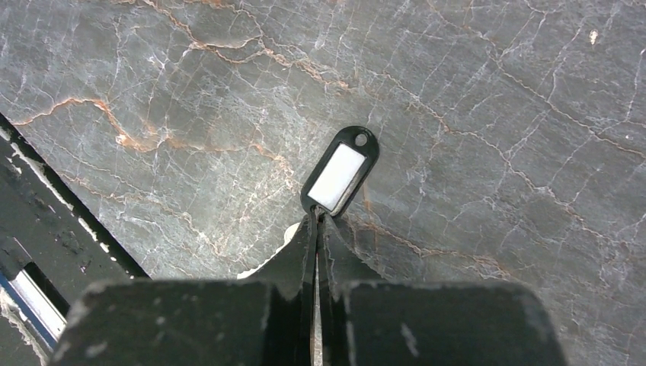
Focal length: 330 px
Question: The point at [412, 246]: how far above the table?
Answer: Roughly 0 mm

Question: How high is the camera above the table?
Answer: Roughly 156 mm

